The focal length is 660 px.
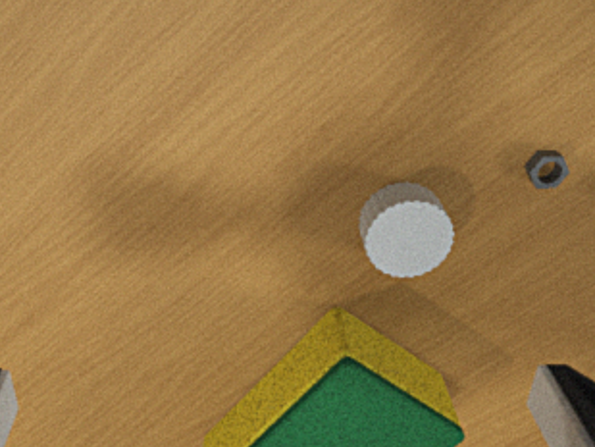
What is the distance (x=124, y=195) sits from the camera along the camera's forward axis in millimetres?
257

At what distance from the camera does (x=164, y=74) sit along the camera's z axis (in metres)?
0.236

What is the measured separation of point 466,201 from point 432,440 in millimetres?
98

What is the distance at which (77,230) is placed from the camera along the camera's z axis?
0.861 ft

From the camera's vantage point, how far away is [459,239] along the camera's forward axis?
277mm

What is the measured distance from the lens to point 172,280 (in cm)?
27.7

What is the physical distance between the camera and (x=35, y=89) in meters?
0.235

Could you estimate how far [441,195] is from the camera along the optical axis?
0.267 metres

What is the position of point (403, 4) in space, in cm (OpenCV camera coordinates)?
(3.6, -7.5, 23.2)

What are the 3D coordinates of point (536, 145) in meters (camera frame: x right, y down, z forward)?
(0.090, -0.029, 0.260)

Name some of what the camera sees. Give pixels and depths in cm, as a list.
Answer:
- cap [405,230]: 25.3 cm
- sponge [326,436]: 26.9 cm
- nut [549,178]: 26.3 cm

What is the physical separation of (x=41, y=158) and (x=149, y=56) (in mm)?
59

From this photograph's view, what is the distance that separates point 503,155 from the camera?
10.26 inches
